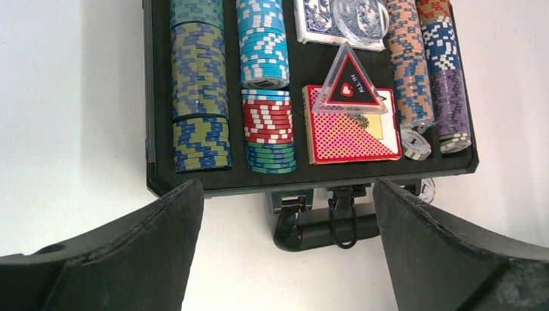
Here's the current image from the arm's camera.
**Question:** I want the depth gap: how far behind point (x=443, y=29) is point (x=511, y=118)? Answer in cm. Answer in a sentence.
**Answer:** Depth difference is 12.8 centimeters.

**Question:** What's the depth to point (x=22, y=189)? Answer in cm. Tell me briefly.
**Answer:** 23.5 centimeters.

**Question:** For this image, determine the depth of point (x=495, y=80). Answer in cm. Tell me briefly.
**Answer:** Looks like 45.7 centimeters.

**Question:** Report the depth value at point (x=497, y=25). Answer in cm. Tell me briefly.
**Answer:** Around 48.0 centimeters.

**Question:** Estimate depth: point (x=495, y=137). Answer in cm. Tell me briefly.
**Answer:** Somewhere near 43.7 centimeters.

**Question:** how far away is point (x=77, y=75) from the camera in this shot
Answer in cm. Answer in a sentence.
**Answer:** The camera is 25.8 centimeters from point (x=77, y=75).

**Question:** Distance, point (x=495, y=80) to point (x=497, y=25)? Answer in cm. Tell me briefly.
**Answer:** Around 9.7 centimeters.

